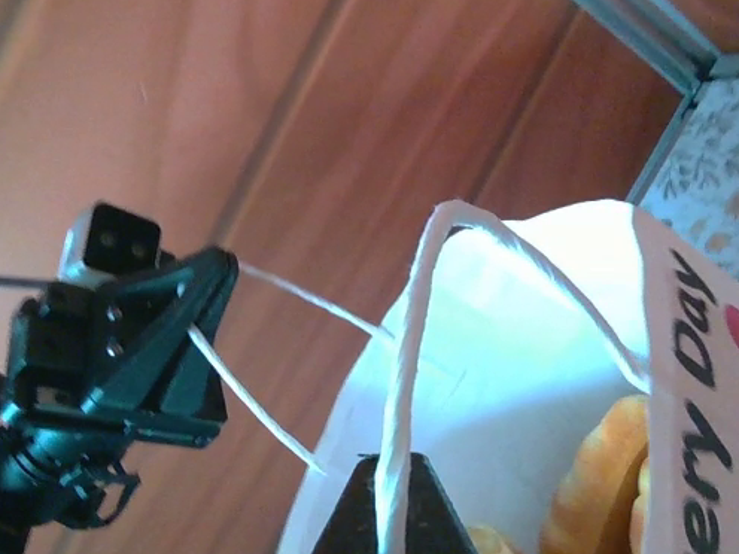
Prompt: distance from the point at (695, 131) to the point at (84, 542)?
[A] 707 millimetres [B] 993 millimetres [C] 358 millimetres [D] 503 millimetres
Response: A

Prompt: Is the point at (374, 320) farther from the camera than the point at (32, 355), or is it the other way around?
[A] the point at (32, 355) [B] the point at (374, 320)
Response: B

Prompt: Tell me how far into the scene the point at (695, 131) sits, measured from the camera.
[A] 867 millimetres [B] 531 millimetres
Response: B

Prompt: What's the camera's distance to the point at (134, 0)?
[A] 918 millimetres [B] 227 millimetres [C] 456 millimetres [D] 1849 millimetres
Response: C

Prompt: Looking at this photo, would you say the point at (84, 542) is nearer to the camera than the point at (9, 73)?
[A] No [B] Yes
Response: A

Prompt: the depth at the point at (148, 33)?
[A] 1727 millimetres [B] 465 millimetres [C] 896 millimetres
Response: B

